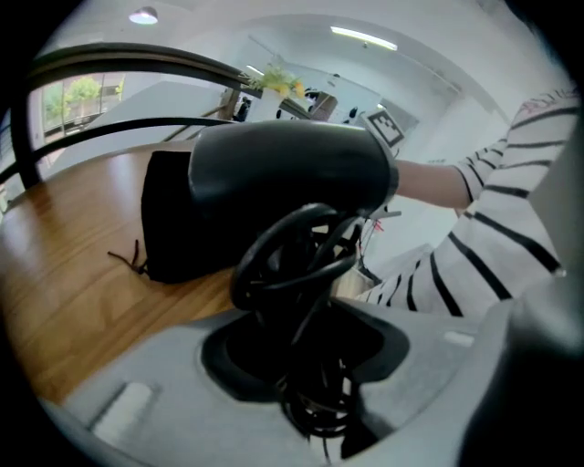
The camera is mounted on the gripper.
Prompt: What is the depth value of the black hair dryer at pixel 282,170?
Response: approximately 6.4 cm

Prompt: the depth at the spot at 268,136?
Response: approximately 6.1 cm

Prompt: What distance separates the spot at 271,150 from the spot at 289,140?
Response: approximately 1.1 cm

